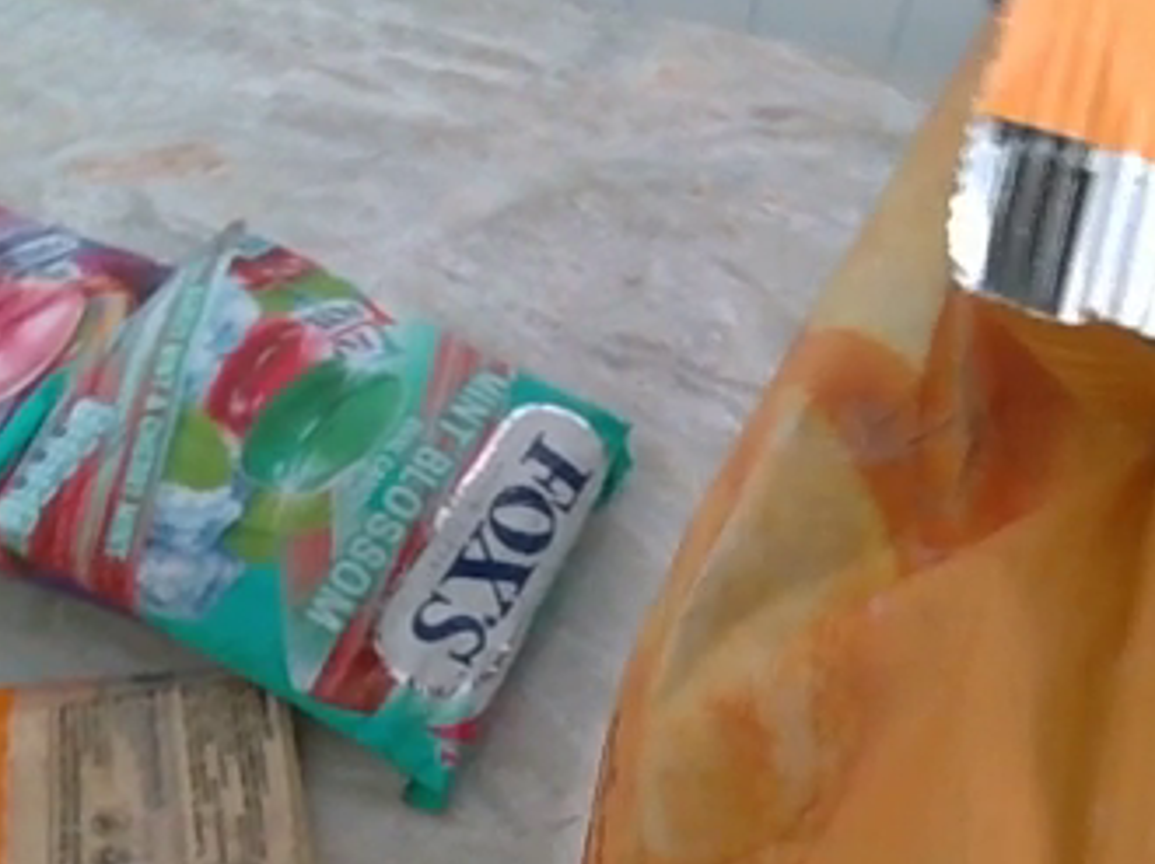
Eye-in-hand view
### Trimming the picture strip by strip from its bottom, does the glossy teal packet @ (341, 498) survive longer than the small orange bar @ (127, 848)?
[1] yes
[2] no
1

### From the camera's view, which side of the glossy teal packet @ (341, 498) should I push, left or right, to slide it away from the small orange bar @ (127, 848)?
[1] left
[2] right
1

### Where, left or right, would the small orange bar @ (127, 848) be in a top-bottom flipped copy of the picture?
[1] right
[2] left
2

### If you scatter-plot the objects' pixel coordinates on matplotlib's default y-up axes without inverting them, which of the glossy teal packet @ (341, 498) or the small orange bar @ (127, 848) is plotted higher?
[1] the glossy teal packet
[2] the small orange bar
2

